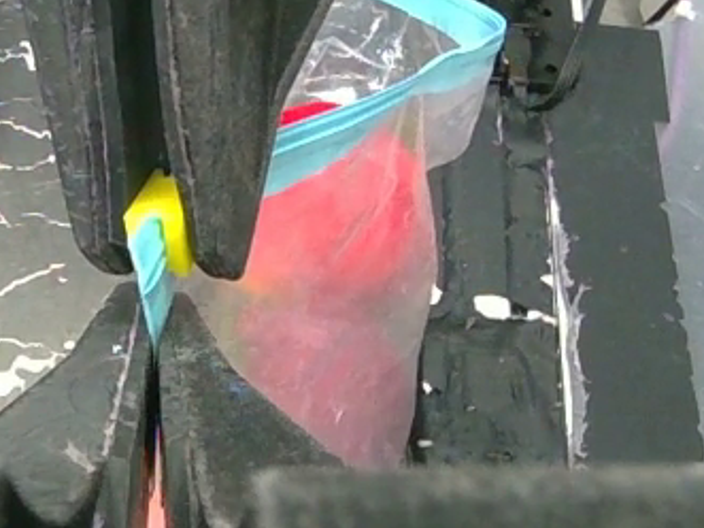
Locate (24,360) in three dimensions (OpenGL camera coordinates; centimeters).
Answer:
(-15.3, -4.6, -41.3)

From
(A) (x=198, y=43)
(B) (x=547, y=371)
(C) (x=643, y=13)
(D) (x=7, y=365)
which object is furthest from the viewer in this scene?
(C) (x=643, y=13)

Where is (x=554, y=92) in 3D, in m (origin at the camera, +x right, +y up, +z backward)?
(0.102, 0.090, -0.504)

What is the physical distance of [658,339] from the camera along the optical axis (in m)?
0.452

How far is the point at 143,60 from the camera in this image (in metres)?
0.120

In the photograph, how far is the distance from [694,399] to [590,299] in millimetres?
60

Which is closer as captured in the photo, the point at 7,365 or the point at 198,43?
the point at 198,43

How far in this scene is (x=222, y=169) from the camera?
0.378 feet

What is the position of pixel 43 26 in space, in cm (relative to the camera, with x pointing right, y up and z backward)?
(-3.8, 3.0, -10.9)

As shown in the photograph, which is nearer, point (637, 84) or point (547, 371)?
point (547, 371)

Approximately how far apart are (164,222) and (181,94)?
17 mm

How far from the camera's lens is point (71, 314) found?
1.400 ft

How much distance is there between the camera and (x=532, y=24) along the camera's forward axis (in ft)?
1.739

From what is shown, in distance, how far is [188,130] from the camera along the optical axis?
112 mm

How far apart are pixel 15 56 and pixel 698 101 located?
14.64 inches

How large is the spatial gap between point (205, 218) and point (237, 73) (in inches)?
0.75

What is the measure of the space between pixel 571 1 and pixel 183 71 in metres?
0.472

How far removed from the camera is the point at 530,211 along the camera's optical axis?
480 mm

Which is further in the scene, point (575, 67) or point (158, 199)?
point (575, 67)

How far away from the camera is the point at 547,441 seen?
0.426 meters

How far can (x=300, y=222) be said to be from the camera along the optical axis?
0.171 meters

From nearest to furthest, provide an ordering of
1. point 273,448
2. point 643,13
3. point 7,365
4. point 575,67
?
point 273,448 → point 7,365 → point 575,67 → point 643,13

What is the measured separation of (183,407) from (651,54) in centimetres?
49.1
